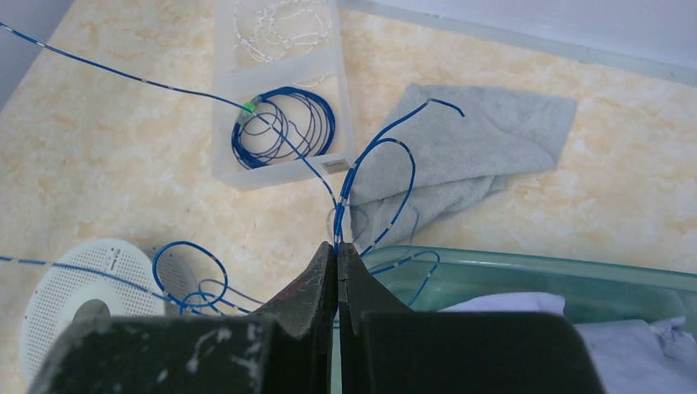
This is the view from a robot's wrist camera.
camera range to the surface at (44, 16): 68.4 cm.
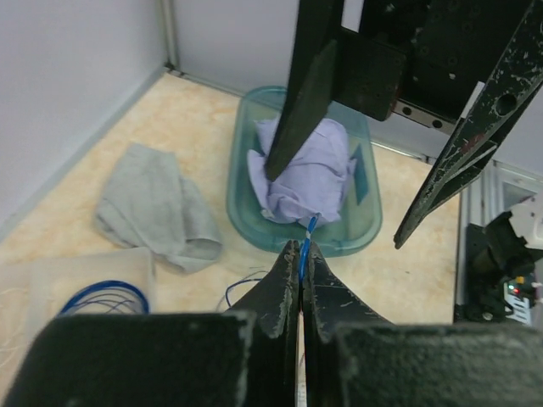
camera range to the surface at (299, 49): 18.7 cm.
